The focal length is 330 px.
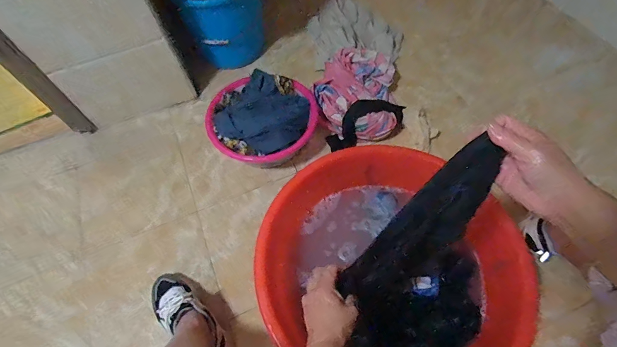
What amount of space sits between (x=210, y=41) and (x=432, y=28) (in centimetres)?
79.7

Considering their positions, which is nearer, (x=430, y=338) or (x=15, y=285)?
(x=430, y=338)

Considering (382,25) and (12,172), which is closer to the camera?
(12,172)

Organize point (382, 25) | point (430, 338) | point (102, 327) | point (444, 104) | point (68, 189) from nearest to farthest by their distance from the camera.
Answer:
1. point (430, 338)
2. point (102, 327)
3. point (68, 189)
4. point (444, 104)
5. point (382, 25)

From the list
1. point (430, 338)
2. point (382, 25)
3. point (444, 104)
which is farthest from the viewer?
point (382, 25)

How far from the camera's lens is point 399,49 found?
1201mm

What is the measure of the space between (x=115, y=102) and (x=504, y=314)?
1.143 meters

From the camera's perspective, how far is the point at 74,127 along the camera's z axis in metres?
1.001

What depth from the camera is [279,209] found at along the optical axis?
2.311ft

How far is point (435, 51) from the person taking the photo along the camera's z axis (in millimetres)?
1213

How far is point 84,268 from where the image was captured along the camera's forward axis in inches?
31.85

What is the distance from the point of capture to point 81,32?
2.782 ft

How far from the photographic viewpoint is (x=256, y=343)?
73.7 centimetres

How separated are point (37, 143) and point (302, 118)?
819 millimetres

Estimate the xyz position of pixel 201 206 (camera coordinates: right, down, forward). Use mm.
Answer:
(-287, 89, 893)

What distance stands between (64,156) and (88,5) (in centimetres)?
45.3

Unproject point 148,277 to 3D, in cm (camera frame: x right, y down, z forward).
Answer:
(-38.8, 25.1, 80.6)

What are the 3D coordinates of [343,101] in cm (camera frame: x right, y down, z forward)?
(9.9, -20.7, 95.4)

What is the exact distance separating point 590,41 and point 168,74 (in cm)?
140.6

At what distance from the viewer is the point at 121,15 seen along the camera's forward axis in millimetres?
851

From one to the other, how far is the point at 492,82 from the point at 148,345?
1251mm

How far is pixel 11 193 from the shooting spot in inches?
37.34

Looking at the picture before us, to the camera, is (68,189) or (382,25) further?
(382,25)
